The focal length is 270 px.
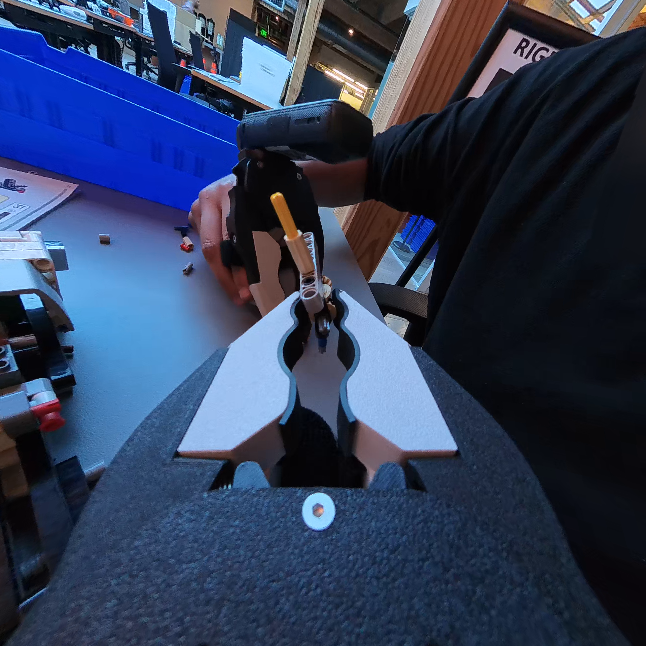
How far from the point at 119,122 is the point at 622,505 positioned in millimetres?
551

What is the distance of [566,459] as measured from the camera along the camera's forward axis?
0.21 m

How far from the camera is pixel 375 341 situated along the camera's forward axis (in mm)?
100

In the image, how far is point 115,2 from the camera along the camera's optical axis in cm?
333.5

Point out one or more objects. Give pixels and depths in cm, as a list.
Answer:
- yellow axle (284, 213): 9.8 cm
- grey table (140, 314): 21.5 cm
- small lego assembly (309, 279): 11.3 cm
- instruction booklet (28, 195): 26.5 cm

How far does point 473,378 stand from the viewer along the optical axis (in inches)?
11.08

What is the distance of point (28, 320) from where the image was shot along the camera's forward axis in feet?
0.45

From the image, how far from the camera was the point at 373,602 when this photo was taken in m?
0.04

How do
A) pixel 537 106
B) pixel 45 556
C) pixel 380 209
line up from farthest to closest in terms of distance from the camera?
pixel 380 209
pixel 537 106
pixel 45 556

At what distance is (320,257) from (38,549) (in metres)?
0.24

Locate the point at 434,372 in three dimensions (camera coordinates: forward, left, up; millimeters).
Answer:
(86, -35, -16)

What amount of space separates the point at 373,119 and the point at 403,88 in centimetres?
14.5

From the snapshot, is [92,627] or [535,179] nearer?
[92,627]

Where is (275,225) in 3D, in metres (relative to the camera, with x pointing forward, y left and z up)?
(0.230, 0.040, 0.083)

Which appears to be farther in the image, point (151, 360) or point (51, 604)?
point (151, 360)

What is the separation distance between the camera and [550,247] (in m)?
0.21

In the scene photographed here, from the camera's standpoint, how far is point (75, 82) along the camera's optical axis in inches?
10.41

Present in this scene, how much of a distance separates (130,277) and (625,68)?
16.92 inches
